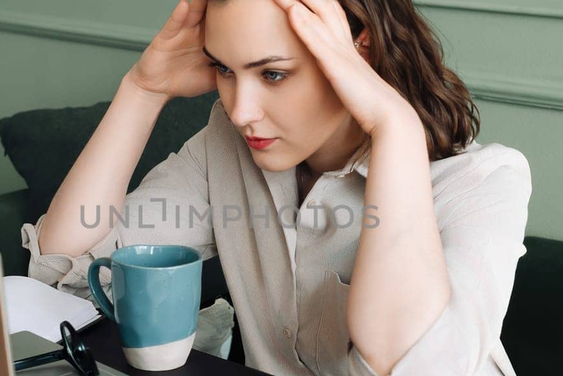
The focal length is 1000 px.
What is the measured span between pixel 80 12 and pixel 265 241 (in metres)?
1.33

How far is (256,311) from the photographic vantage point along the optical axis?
4.43 ft

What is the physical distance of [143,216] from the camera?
1.40 m

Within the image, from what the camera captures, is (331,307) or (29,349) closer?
(29,349)

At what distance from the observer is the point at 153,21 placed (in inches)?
92.2

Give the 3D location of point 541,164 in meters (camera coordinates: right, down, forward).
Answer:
(0.48, -0.04, 1.87)

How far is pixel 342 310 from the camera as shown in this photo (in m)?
1.22

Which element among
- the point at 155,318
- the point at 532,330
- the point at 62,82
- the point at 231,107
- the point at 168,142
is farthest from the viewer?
the point at 62,82

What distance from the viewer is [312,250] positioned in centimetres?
128

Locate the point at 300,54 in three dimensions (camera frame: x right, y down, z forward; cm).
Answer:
(2, -15, 116)

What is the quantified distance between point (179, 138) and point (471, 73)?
57 cm

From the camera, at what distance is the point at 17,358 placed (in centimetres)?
100

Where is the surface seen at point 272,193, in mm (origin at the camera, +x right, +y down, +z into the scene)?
(-12, 7, 1334)

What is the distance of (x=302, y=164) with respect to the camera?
1391 mm

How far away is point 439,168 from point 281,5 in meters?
0.28

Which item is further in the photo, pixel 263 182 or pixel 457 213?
pixel 263 182

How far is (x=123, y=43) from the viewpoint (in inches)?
94.7

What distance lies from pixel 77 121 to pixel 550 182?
95cm

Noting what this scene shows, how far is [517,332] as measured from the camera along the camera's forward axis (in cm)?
169

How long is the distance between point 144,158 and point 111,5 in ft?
1.97

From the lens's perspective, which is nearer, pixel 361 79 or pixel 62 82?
pixel 361 79

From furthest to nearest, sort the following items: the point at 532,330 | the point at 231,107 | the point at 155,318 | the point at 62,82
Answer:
the point at 62,82 > the point at 532,330 > the point at 231,107 > the point at 155,318

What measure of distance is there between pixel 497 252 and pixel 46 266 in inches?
23.4
